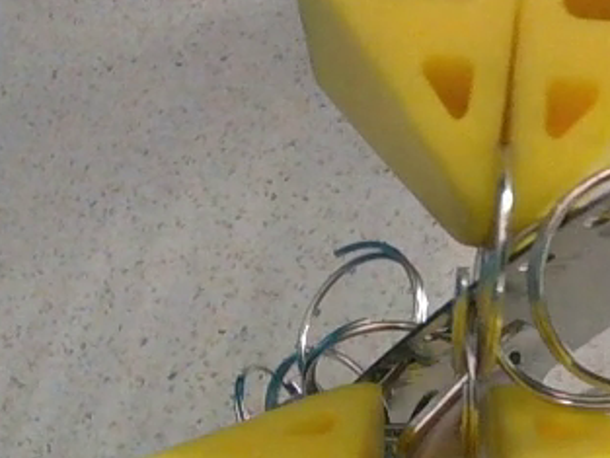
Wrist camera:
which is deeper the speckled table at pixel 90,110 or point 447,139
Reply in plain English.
Out of the speckled table at pixel 90,110 and point 447,139, the one further from the camera is the speckled table at pixel 90,110.
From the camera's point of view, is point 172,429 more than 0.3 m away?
Yep.
